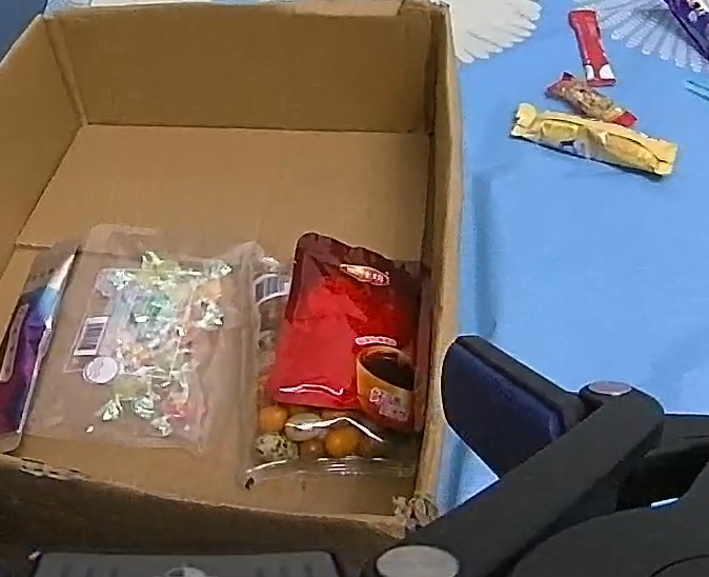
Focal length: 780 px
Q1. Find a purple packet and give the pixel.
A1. 18,358

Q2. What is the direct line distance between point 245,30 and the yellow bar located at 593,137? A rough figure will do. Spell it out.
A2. twenty-five centimetres

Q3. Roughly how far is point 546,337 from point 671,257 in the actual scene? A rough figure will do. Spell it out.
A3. eleven centimetres

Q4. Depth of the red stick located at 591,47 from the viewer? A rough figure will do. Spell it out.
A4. sixty-two centimetres

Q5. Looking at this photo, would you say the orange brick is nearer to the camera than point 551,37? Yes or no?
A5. not in frame

